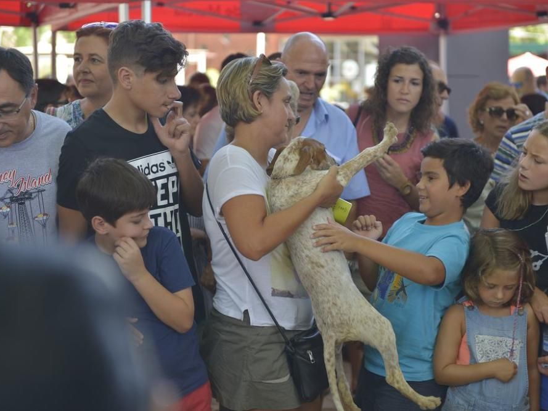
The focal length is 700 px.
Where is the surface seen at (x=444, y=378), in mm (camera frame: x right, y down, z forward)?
(634, 646, 2627)

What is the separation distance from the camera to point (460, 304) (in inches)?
108

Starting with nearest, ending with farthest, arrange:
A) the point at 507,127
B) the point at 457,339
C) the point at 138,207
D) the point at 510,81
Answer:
the point at 138,207 → the point at 457,339 → the point at 507,127 → the point at 510,81

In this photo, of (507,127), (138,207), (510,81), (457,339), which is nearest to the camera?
(138,207)

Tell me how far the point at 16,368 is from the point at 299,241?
1.60 m

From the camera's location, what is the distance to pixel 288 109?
8.03ft

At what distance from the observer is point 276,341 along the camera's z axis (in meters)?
2.41

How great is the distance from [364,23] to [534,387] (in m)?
6.84

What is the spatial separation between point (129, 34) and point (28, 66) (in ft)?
1.35

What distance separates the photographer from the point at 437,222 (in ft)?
9.03

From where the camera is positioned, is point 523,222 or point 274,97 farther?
point 523,222

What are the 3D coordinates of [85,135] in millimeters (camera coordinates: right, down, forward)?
(-655, -242, 2448)

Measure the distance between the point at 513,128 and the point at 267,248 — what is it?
196 cm

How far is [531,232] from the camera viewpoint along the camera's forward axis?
285 centimetres

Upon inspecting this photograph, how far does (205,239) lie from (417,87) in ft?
5.07

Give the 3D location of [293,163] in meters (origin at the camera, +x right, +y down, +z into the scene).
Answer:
(0.06, -0.14, 2.32)

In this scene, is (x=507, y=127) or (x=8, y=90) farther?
(x=507, y=127)

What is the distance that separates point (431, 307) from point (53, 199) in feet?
4.84

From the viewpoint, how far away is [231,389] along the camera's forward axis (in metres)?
2.45

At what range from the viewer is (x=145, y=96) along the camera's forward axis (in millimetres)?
2488

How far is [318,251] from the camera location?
2.30 metres

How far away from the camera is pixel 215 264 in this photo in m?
2.52

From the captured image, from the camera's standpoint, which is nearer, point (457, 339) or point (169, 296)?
point (169, 296)
